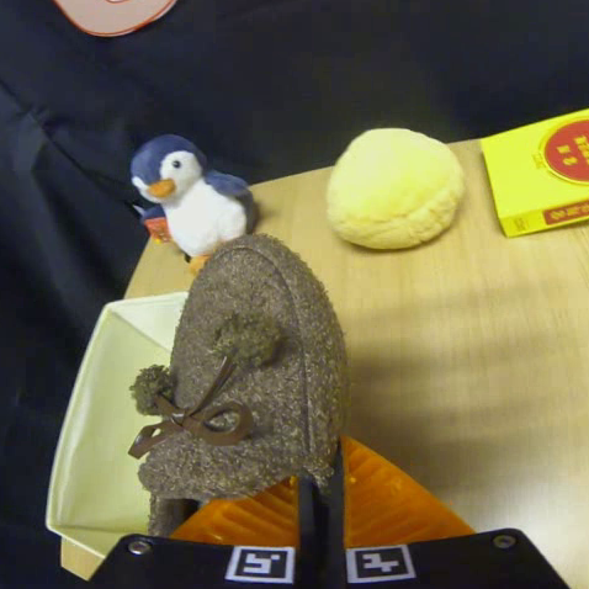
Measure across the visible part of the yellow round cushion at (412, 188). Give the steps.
Real size ~ 15.5 cm
Edges: (328, 188), (462, 188)
Size in pixels = 462 - 328 = 134 px
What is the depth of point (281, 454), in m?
0.111
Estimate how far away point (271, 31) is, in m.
0.519
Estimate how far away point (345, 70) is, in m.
0.567
